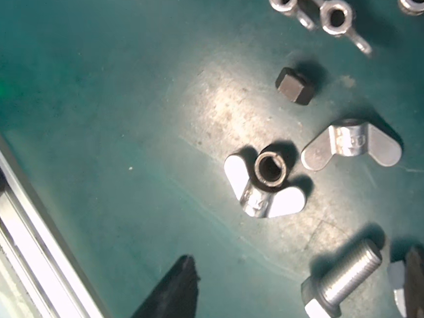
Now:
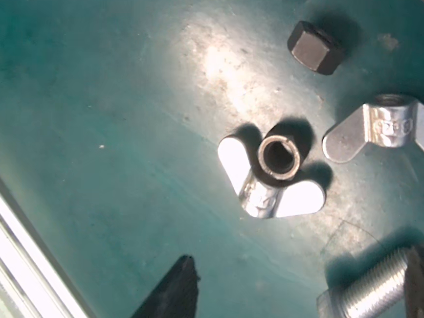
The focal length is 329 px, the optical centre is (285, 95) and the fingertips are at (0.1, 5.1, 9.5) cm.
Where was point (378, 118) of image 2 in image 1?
[340, 135]
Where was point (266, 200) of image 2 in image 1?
[261, 203]
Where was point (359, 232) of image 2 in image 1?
[334, 229]
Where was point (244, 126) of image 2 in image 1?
[244, 147]
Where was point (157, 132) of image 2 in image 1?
[176, 154]
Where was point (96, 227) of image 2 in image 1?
[120, 239]
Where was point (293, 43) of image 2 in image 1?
[279, 83]
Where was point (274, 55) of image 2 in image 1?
[266, 92]
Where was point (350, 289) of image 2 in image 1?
[327, 275]
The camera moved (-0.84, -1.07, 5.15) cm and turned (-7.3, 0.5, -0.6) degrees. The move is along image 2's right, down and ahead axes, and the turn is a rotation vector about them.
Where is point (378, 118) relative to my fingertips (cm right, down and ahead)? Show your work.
Same point in image 1: (340, 135)
Lens distortion: small
With the camera's turn undone = (340, 135) rotated by (7.3, -0.5, 0.6) degrees = (336, 93)
Shift in x = 336 - 378 = -42 px
Pixels from centre = 336 - 285 = 51 px
Depth = (focal length × move right - pixels from centre × move ahead) / shift = (329 × (-0.84) - 51 × 5.15) / (-42) = (-276.36 - 262.65) / (-42) = -539.01 / (-42) = 12.8 cm
Right of the camera = (x - centre x) × depth / focal length = (378 - 285) × 12.8 / 329 = 3.6 cm
Down from the camera = (y - centre y) × depth / focal length = (118 - 95) × 12.8 / 329 = 0.9 cm
Offset = (right, down, depth) - fingertips = (3.6, 0.9, 12.8) - (0.1, 5.1, 9.5) = (3.5, -4.2, 3.3) cm
If I closed now, would that point be between the fingertips? no
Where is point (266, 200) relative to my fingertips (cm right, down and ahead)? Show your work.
Same point in image 1: (261, 203)
Lens distortion: small
With the camera's turn undone = (261, 203) rotated by (7.3, -0.5, 0.6) degrees = (258, 158)
Shift in y = 158 - 200 = -42 px
Pixels from centre = 158 - 95 = 63 px
Depth = (focal length × move down - pixels from centre × move ahead) / shift = (329 × (-1.07) - 63 × 5.15) / (-42) = (-352.03 - 324.45) / (-42) = -676.48 / (-42) = 16.1 cm
Right of the camera ≈ -0.9 cm
Down from the camera ≈ 4.8 cm
Offset = (right, down, depth) - fingertips = (-0.9, 4.8, 16.1) - (0.1, 5.1, 9.5) = (-1.0, -0.3, 6.6) cm
If I closed now, would that point be between the fingertips? no
